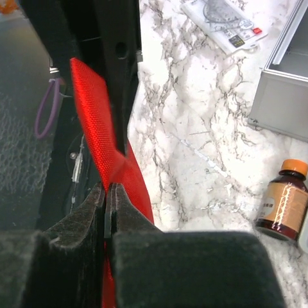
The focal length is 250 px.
- the amber bottle located at (283, 200) end-to-end length: 101 mm.
- greater camera distance (the amber bottle located at (283, 200), the pouch located at (97, 122)): The amber bottle.
